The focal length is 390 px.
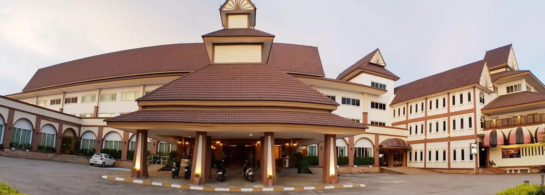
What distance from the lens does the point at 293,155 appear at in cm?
2855

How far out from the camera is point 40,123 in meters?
35.5

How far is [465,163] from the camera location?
3659 centimetres

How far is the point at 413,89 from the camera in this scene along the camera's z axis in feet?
149

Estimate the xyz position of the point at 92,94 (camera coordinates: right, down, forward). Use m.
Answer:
(-20.72, -0.32, 44.59)

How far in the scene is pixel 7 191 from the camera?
8.85 meters

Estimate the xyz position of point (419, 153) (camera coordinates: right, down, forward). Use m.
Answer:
(16.15, 6.12, 42.50)

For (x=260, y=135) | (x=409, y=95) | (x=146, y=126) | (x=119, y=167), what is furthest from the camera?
(x=409, y=95)

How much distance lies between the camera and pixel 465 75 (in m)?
38.5

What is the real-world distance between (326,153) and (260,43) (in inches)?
313

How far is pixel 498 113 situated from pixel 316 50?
2004 cm

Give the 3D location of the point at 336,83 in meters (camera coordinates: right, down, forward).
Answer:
(6.75, -1.43, 40.84)

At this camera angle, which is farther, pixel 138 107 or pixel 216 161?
pixel 138 107

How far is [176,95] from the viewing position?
2069 cm

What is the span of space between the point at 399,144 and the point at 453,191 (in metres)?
24.1

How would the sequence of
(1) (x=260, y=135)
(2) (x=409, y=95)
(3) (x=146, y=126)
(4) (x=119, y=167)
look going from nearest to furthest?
(3) (x=146, y=126)
(1) (x=260, y=135)
(4) (x=119, y=167)
(2) (x=409, y=95)

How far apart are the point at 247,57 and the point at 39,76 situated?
4318 cm

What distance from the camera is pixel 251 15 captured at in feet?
86.9

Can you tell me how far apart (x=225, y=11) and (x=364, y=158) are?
2285 cm

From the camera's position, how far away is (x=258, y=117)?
63.9 ft

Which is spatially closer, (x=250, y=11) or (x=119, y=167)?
(x=250, y=11)

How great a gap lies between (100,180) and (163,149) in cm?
2033
